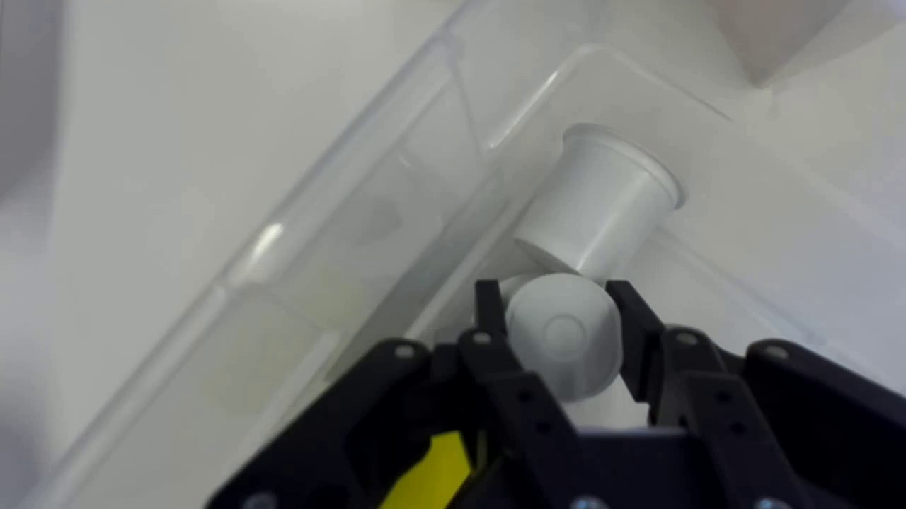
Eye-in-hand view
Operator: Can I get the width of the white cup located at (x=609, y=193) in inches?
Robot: Probably around 1.5 inches.
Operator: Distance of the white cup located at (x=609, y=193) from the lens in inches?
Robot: I'd say 6.6 inches.
